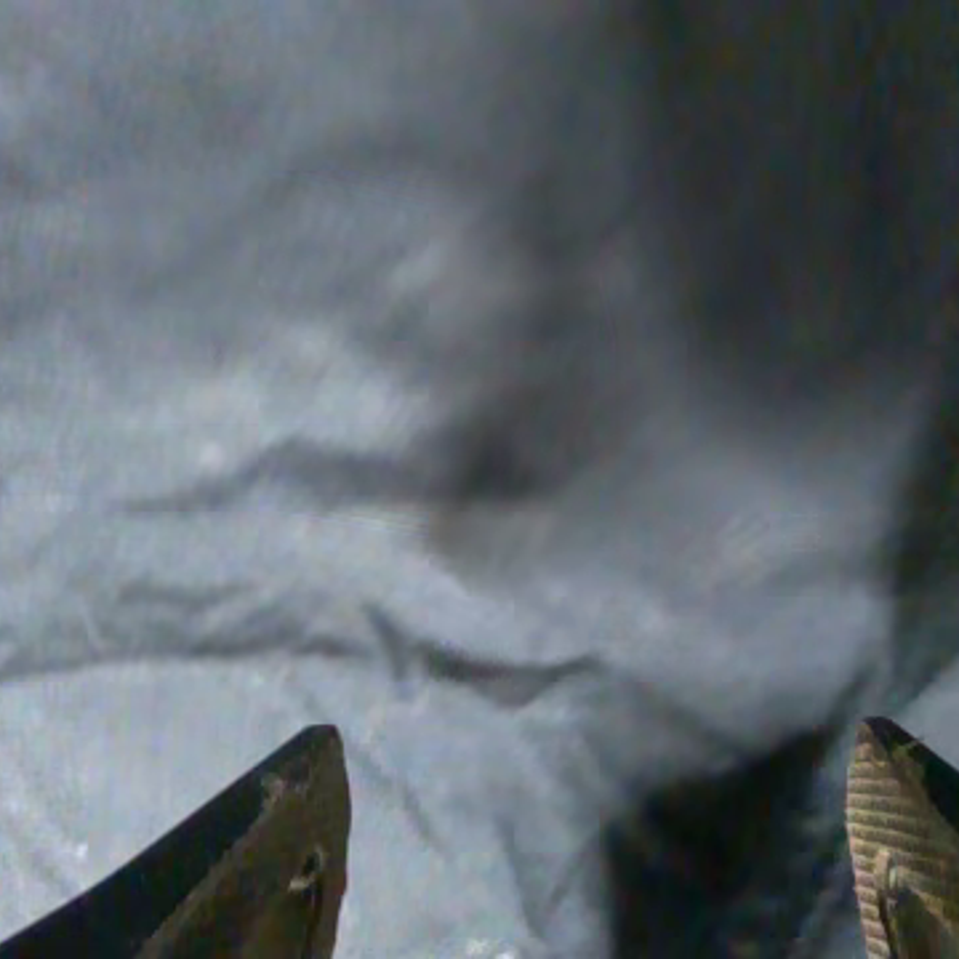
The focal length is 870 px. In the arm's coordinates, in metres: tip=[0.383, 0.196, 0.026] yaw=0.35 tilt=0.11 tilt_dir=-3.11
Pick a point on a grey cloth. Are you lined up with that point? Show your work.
Grey cloth: pixel (187, 249)
Spot straight below the gripper: (618, 611)
Gap right in the image ≈ -0.058 m
Gap up in the image ≈ 0.053 m
Image right, in the arm's axes = (cos(yaw), sin(yaw)) = (cos(0.35), sin(0.35)) = (0.939, 0.343)
Image up, in the arm's axes = (-sin(yaw), cos(yaw)) = (-0.343, 0.939)
Move = gap right × image right + gap up × image up = -0.058 × (0.939, 0.343) + 0.053 × (-0.343, 0.939) = (-0.073, 0.030) m
Target = tip + move = (0.383, 0.196) + (-0.073, 0.030) = (0.310, 0.226) m
Length of the move = √((-0.073)² + 0.030²) = 0.079 m
Lined up (within 0.02 m)? 0.079 ≥ 0.02, so no
